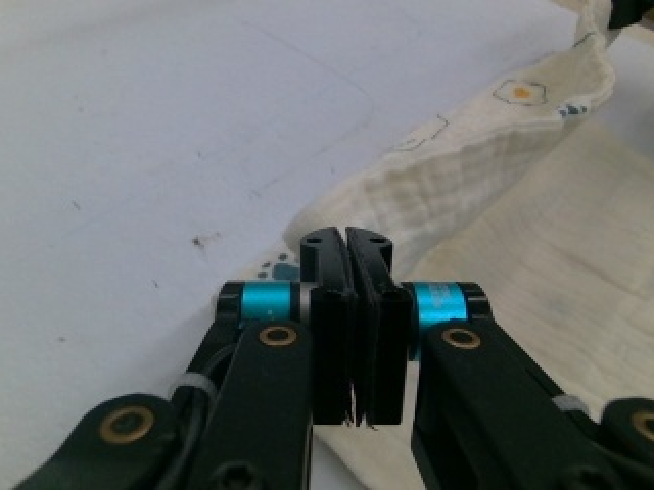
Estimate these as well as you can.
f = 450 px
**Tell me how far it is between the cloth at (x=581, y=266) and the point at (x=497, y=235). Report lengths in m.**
Looks like 0.045 metres.

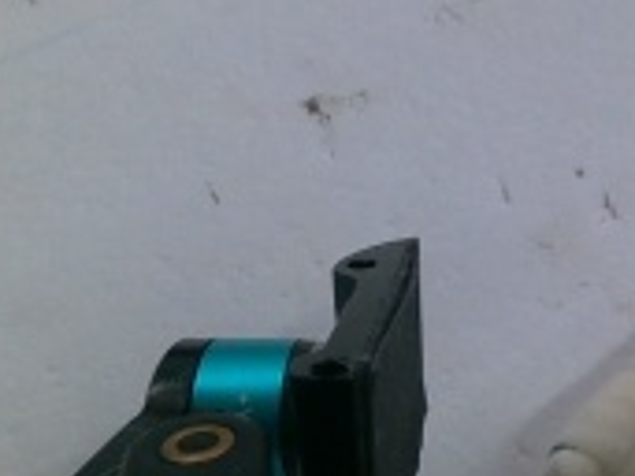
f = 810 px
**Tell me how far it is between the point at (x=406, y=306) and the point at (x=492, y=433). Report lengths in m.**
Looks like 0.044 metres.

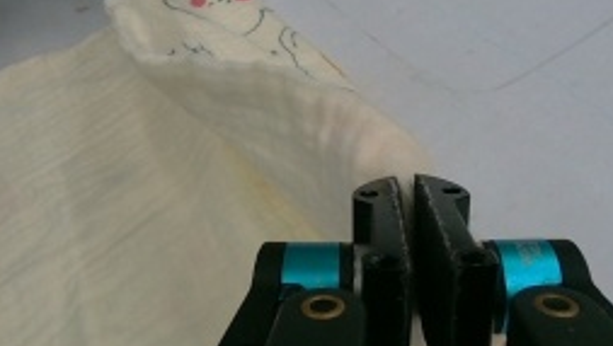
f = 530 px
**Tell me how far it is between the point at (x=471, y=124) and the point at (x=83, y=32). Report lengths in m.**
Looks like 0.251 metres.

